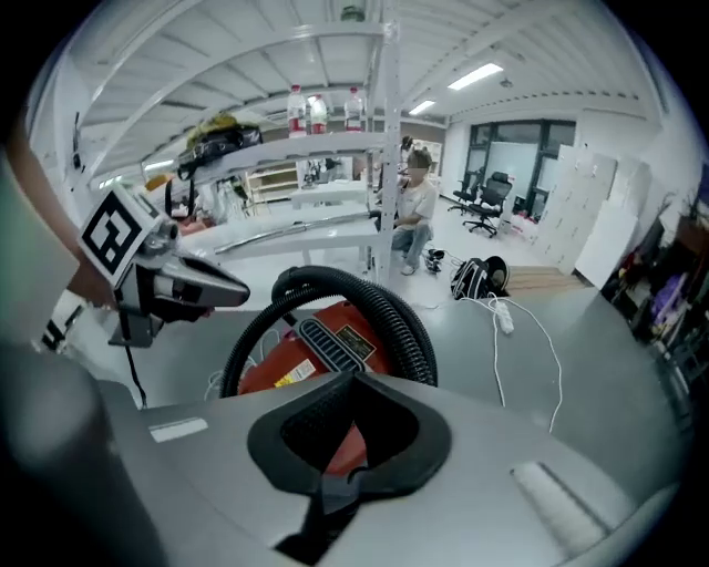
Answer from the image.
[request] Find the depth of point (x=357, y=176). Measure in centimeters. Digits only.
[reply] 491.4
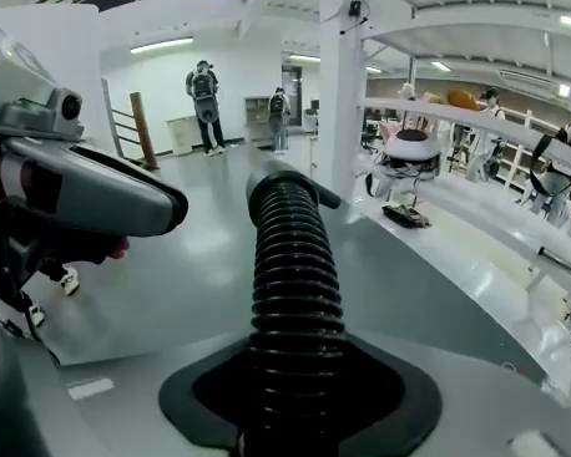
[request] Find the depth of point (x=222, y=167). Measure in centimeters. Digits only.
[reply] 248.4
